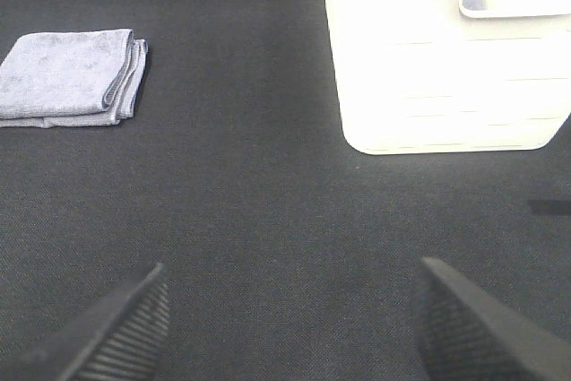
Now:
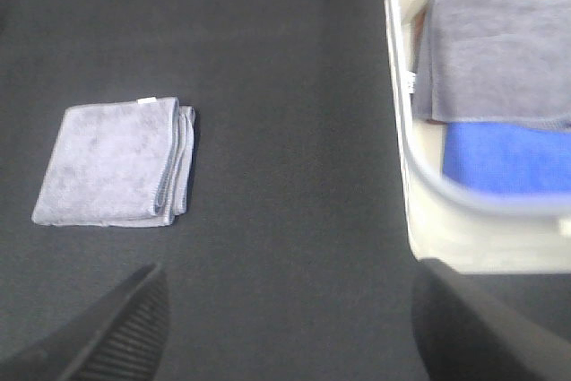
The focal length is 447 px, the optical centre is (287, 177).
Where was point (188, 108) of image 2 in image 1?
[142, 40]
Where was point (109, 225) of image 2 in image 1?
[53, 125]
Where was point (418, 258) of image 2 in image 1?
[351, 148]
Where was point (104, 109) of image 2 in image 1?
[58, 36]
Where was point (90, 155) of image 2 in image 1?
[38, 68]
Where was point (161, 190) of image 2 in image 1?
[110, 92]
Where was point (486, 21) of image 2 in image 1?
out of view
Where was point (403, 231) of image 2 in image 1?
[339, 132]
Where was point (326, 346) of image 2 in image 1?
[266, 215]
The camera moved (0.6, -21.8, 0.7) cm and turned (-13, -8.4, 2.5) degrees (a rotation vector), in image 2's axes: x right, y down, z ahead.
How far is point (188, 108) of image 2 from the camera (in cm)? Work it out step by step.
In image 1: (142, 40)
Lens distortion: small
Corrected for the turn = (142, 40) rotated by (13, 8.4, -2.5) degrees = (193, -68)
Shift in y = -68 - 108 = -176 px
Pixels from centre = -68 - 177 = -245 px
Depth = (focal length × move down - pixels from centre × move ahead) / shift = (447 × (-21.8) - (-245) × 0.7) / (-176) = (-9744.6 - (-171.5)) / (-176) = -9573.1 / (-176) = 54.4 cm
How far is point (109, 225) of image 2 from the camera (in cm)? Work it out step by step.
In image 1: (53, 125)
Lens distortion: small
Corrected for the turn = (53, 125) rotated by (13, 8.4, -2.5) degrees = (118, 33)
Shift in y = 33 - 225 = -192 px
Pixels from centre = 33 - 177 = -144 px
Depth = (focal length × move down - pixels from centre × move ahead) / shift = (447 × (-21.8) - (-144) × 0.7) / (-192) = (-9744.6 - (-100.8)) / (-192) = -9643.8 / (-192) = 50.2 cm
